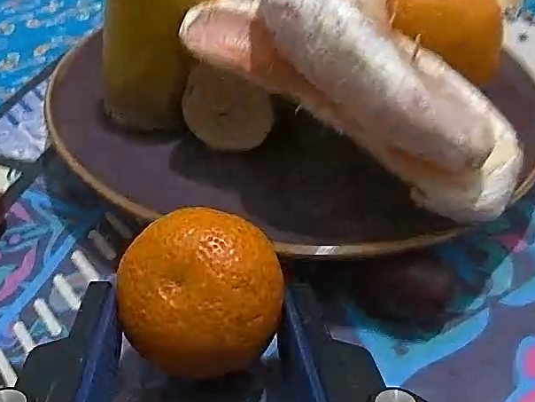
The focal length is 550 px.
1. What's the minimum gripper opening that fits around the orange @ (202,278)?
Approximately 3.4 cm
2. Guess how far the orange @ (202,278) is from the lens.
Approximately 10.5 cm
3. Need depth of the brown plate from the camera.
Approximately 16.9 cm
